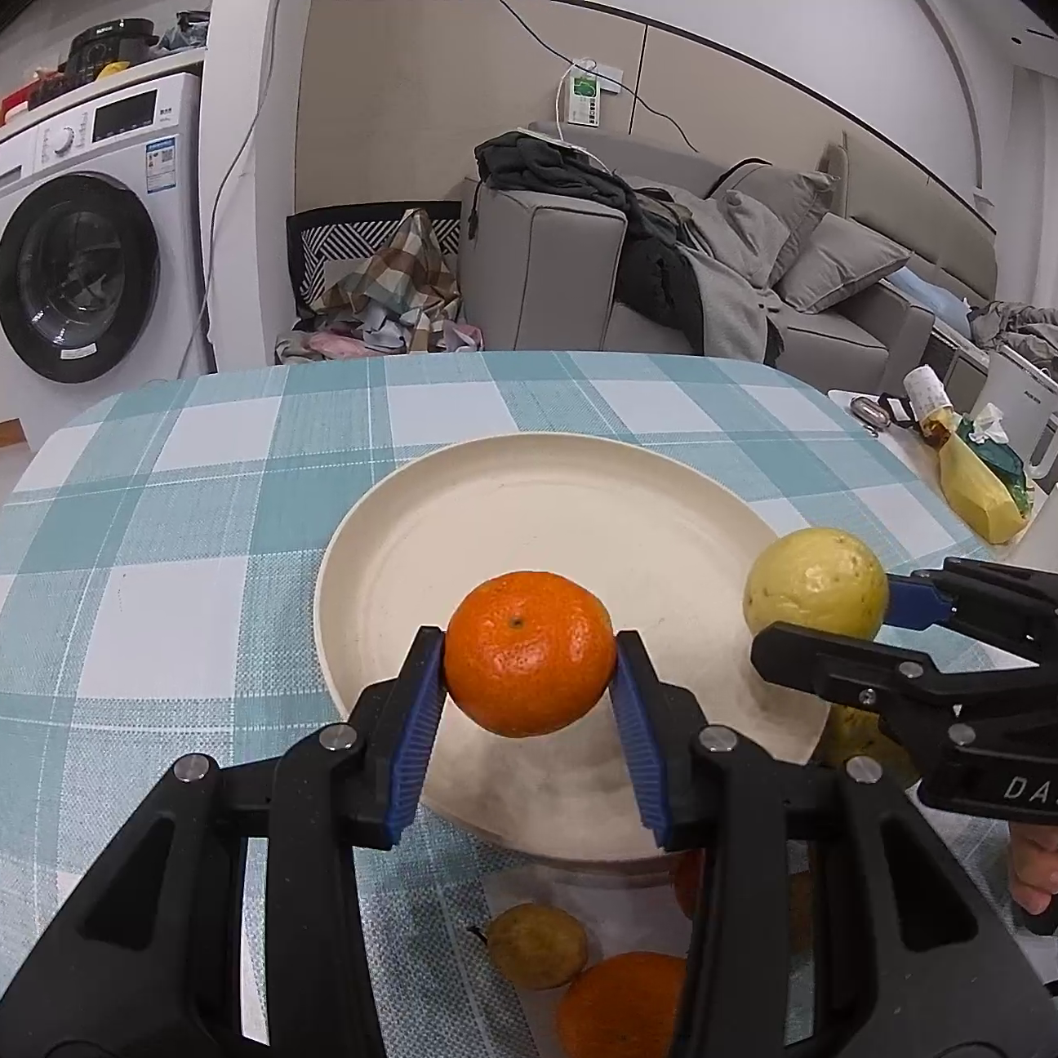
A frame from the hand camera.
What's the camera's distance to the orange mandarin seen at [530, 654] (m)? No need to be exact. 0.10 metres
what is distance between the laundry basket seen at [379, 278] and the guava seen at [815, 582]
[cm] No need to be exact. 139 centimetres
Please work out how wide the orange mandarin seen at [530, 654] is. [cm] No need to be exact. 4 centimetres
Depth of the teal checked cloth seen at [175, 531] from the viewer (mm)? 202 millimetres
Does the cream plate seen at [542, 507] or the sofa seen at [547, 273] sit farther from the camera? the sofa
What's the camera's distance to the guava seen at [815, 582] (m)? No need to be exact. 0.13 metres
